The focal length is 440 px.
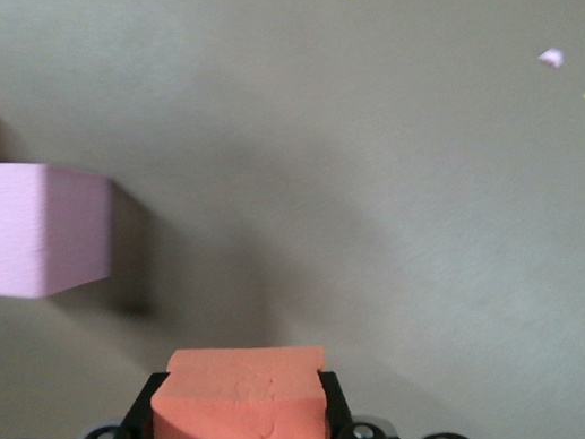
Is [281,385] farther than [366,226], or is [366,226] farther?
[366,226]

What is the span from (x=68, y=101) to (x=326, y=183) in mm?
156

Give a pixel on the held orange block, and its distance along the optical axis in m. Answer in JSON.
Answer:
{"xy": [239, 421], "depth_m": 0.128}

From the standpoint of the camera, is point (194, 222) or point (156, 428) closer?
point (156, 428)

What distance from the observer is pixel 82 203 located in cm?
22.2

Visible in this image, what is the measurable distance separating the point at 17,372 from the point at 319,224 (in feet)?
0.670

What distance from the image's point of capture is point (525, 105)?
0.229 m

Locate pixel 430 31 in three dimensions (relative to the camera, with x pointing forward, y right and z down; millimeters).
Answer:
(231, 71, -97)

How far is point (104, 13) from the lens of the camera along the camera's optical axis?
244 mm

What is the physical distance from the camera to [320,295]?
9.47 inches

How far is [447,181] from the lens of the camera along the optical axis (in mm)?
233

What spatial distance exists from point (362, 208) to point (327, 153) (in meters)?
0.035

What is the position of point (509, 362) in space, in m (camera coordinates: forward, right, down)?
(0.234, 0.115, 0.076)

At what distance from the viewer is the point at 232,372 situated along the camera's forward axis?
0.153 metres

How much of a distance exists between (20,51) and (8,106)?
0.108 ft

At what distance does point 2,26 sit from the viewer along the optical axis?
249 mm

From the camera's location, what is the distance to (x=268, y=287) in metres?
0.243

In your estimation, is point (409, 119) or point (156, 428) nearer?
point (156, 428)
